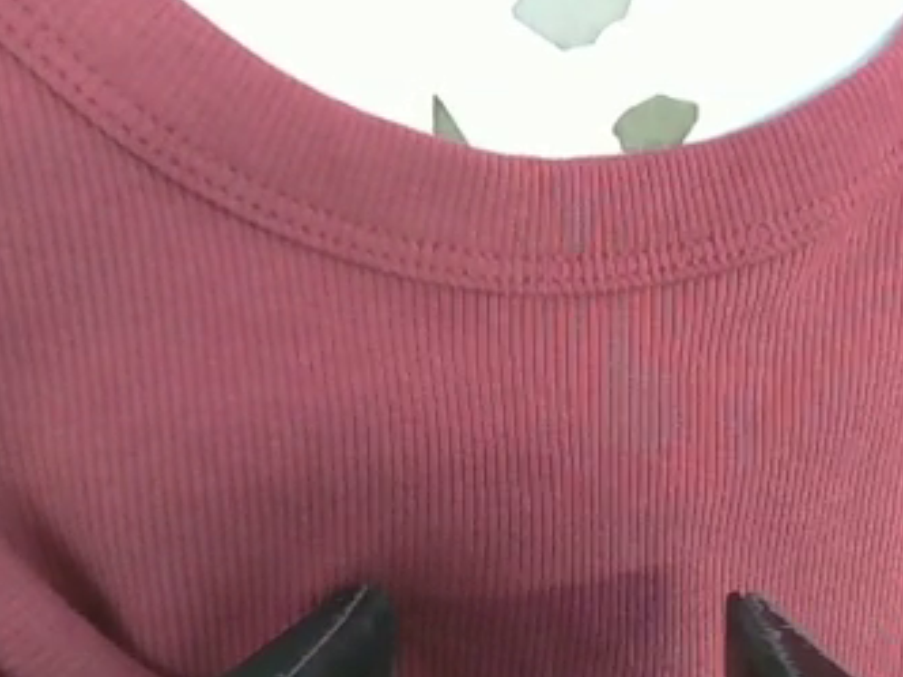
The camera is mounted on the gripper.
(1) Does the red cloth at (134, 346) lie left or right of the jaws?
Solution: left
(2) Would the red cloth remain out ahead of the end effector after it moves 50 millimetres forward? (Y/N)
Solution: N
